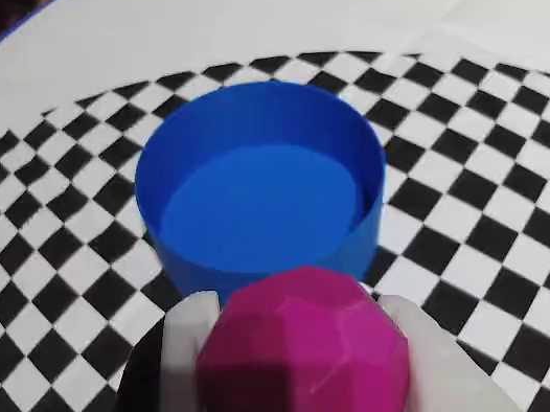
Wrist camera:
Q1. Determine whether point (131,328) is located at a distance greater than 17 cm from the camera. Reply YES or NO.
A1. YES

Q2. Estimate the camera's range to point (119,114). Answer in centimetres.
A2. 32.4

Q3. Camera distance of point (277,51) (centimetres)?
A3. 34.3

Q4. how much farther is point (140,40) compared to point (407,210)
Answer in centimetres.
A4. 11.4

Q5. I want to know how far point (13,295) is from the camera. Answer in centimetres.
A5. 25.3

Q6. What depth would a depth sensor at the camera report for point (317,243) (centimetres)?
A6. 25.2

